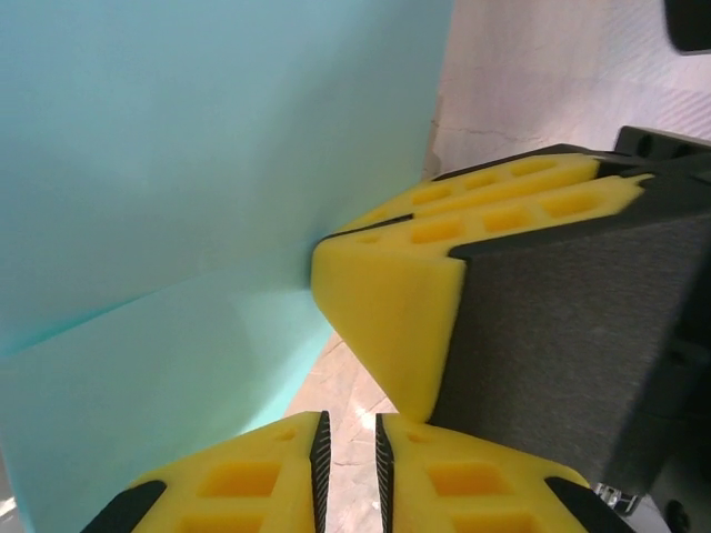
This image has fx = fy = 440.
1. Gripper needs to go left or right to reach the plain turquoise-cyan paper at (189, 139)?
left
